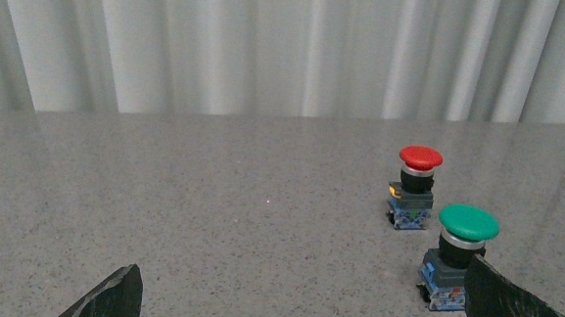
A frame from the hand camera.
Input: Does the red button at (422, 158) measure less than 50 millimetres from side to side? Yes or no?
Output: yes
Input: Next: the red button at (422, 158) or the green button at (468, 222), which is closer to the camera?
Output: the green button
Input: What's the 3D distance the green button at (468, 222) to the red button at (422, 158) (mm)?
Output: 104 millimetres
